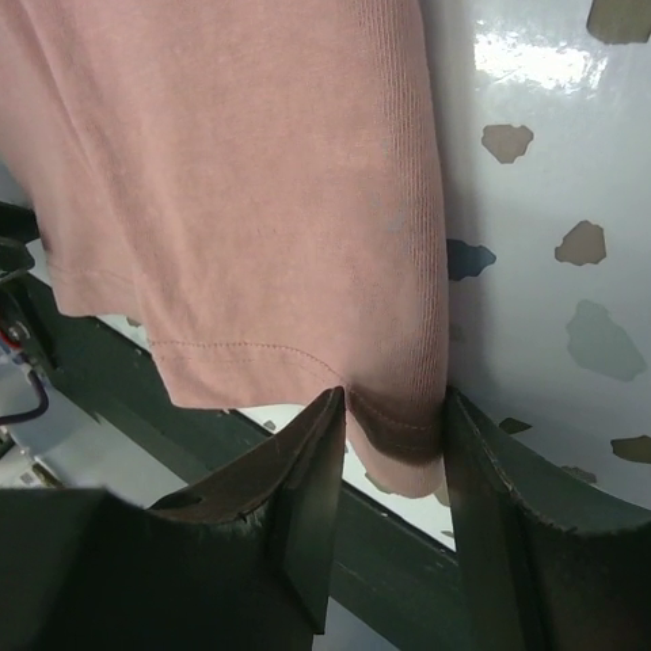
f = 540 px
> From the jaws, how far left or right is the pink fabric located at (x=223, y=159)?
0.044 m left
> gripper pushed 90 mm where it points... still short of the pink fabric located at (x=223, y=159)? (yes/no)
no
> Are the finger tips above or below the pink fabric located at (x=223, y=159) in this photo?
below
